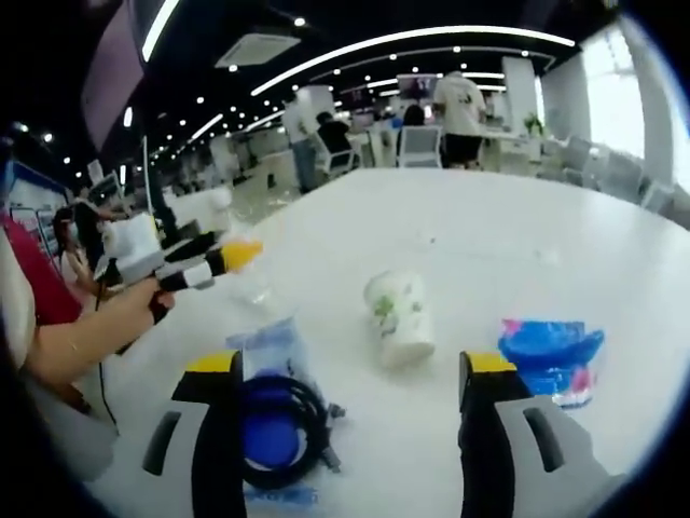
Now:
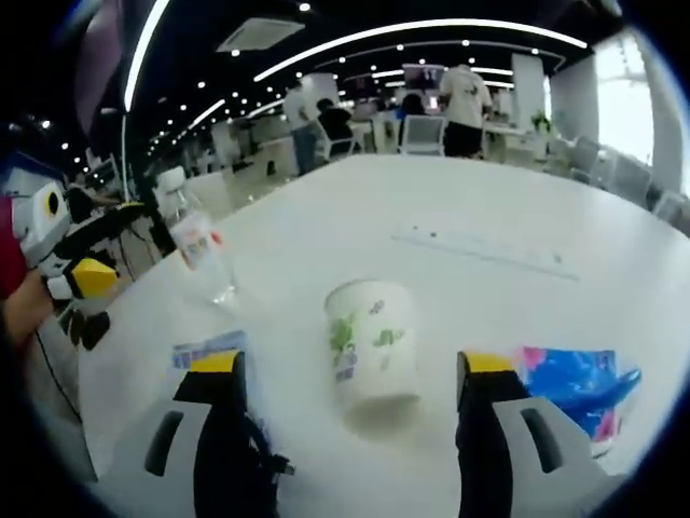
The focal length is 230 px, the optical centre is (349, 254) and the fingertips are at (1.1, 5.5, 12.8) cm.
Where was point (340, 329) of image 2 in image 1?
[384, 302]
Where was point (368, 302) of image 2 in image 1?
[401, 285]
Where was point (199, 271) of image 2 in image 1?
[240, 277]
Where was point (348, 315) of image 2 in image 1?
[389, 293]
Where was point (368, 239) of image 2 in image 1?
[384, 244]
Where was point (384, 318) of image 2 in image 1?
[413, 295]
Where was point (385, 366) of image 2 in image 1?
[417, 324]
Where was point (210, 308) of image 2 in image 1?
[252, 306]
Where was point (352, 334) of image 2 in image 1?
[393, 304]
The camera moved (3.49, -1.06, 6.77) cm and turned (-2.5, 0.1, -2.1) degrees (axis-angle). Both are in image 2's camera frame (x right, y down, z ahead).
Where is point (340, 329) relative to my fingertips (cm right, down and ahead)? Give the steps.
Match in image 1: (384, 302)
Lens distortion: small
Without the rotation = (384, 302) rotated by (2.5, -0.1, 2.1) degrees = (382, 293)
Disparity in x = 382 − 340 = 42 px
Pixels from centre = 382 − 349 = 33 px
Depth = (focal length × move right − pixels from centre × move ahead) / disparity = (230 × 3.49 − 33 × 6.77) / 42 = (802.7 − 223.41) / 42 = 579.29 / 42 = 13.8 cm
Right of the camera ≈ -0.6 cm
Down from the camera ≈ 4.7 cm
From the fingertips = (right, down, depth) − fingertips = (-0.6, 4.7, 13.8) − (1.1, 5.5, 12.8) = (-1.7, -0.8, 1.0) cm
Between the fingers? maybe
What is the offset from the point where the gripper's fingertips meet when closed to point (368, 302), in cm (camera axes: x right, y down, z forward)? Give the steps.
Match in image 1: (401, 285)
Lens distortion: too large to triangulate
Estimated depth ≈ 14.5 cm
Right of the camera = (x − centre x) × depth / focal length = (368 − 349) × 14.5 / 230 = 1.2 cm
Down from the camera = (y − centre y) × depth / focal length = (302 − 254) × 14.5 / 230 = 3.0 cm
From the fingertips = (right, down, depth) − fingertips = (1.2, 3.0, 14.5) − (1.1, 5.5, 12.8) = (0.1, -2.5, 1.7) cm
Between the fingers? no
